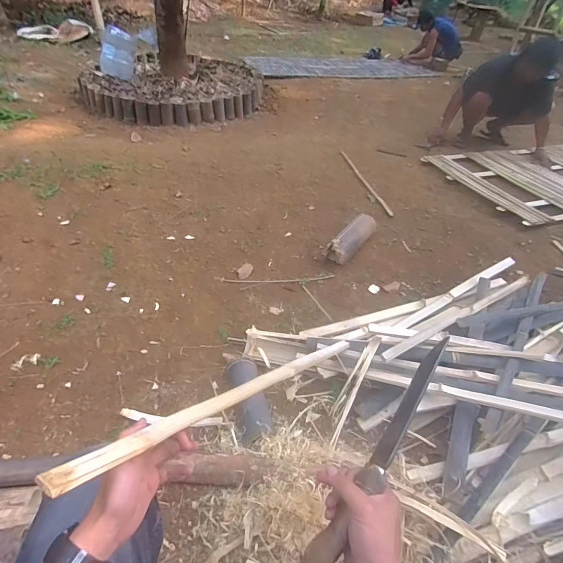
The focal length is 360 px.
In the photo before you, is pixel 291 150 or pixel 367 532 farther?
pixel 291 150

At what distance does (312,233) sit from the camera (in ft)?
5.583

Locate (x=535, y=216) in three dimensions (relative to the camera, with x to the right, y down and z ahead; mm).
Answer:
(1411, -363, 2007)

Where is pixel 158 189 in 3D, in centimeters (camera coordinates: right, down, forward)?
(-64.2, -48.3, 188.0)

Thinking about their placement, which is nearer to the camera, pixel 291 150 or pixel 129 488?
pixel 129 488

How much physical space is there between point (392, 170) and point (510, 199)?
0.704 m

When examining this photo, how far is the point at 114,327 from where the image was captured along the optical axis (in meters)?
1.184

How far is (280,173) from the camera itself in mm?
2178

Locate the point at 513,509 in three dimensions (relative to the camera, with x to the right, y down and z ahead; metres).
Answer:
(0.510, 0.501, 0.803)

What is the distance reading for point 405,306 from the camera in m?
1.325

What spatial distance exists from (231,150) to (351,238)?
1.294 meters

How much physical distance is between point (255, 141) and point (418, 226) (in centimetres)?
137.2

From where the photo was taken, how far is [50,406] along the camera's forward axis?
0.956 metres

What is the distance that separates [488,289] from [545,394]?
44.8 cm

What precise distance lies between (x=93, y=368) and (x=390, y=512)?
0.945 m

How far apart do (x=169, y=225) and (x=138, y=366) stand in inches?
31.21

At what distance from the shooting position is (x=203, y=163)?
7.320 feet

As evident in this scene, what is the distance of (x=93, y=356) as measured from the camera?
1091 mm

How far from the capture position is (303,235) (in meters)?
1.691

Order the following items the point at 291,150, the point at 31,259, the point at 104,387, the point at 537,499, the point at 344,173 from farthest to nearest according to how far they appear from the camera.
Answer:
the point at 291,150 > the point at 344,173 > the point at 31,259 > the point at 104,387 > the point at 537,499

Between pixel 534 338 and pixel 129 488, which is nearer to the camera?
pixel 129 488

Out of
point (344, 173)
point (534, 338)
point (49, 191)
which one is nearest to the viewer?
point (534, 338)

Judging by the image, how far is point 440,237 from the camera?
1783mm
